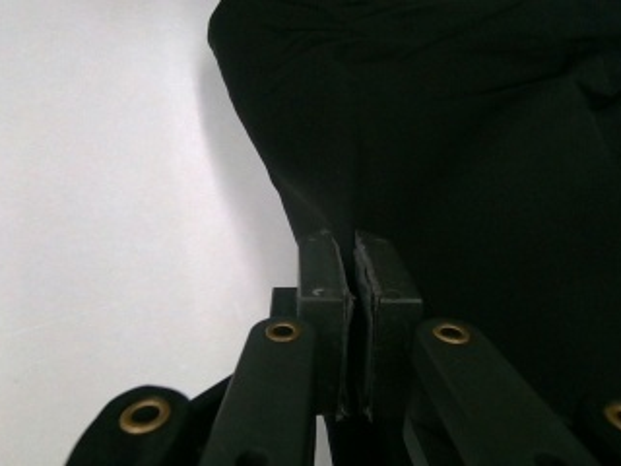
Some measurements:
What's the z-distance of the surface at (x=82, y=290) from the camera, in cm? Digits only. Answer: 13
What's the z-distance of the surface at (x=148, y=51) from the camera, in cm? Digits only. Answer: 17
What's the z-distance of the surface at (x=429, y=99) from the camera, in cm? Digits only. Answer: 13
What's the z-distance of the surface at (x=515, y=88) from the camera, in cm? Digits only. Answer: 13
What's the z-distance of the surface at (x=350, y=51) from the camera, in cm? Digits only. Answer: 13
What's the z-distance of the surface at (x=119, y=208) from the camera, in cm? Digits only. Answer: 14
